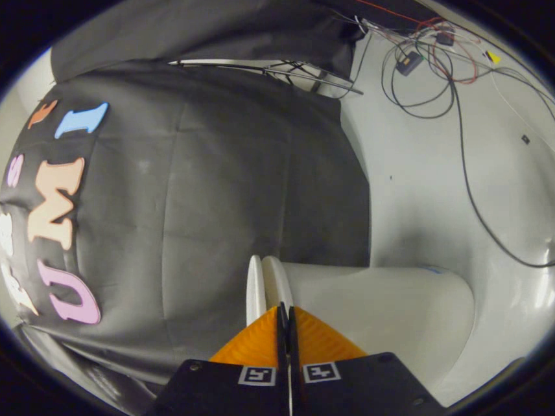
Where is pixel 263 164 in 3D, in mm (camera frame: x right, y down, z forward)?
(-37, -128, 532)

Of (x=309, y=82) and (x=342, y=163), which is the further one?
(x=309, y=82)

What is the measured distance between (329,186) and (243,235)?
26.5cm

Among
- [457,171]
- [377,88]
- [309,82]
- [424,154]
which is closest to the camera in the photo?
[457,171]

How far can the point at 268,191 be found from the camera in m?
0.53

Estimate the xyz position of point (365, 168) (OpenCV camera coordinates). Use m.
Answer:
(0.247, -0.130, 0.547)

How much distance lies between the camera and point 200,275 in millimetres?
491

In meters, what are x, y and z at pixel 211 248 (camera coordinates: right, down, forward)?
(-0.166, 0.115, 0.499)

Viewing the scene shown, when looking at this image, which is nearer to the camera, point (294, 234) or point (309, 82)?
point (294, 234)

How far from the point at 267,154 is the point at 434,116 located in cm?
41.4

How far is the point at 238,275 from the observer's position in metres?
0.50

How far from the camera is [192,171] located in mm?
506

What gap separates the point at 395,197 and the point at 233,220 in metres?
0.39

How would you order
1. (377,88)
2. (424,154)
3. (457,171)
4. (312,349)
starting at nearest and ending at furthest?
(312,349), (457,171), (424,154), (377,88)

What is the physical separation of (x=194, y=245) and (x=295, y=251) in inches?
10.28

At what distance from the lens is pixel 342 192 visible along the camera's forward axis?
0.54m

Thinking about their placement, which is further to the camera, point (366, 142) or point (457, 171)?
point (366, 142)

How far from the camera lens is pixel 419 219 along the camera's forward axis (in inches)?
12.64

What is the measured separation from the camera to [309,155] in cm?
55.4

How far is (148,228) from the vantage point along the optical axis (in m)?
0.49

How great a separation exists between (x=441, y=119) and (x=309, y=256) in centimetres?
47.0

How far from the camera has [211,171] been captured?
51.1 centimetres

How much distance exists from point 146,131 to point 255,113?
1.112 ft
